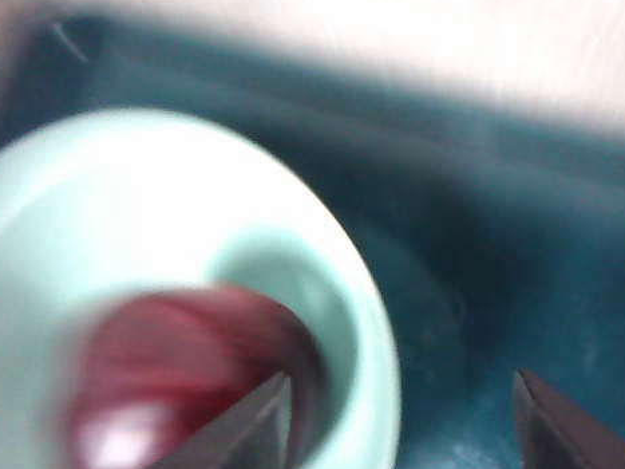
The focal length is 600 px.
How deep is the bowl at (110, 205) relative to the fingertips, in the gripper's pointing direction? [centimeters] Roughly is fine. 6 cm
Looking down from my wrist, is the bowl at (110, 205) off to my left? yes
